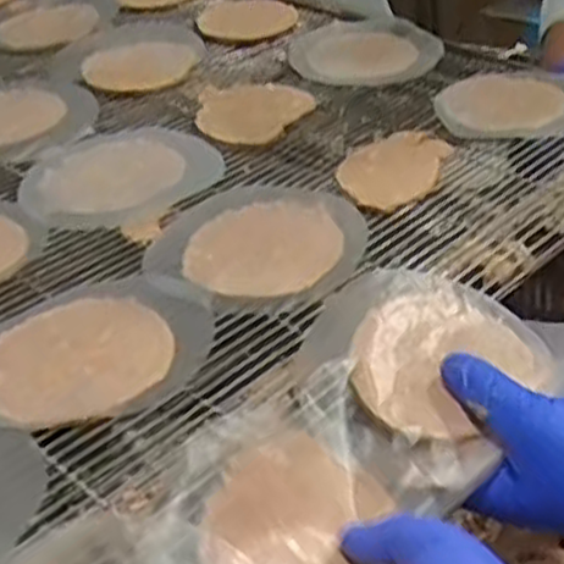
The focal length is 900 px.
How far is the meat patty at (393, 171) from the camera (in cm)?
57.0
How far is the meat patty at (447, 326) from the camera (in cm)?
43.3
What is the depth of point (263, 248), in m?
0.50
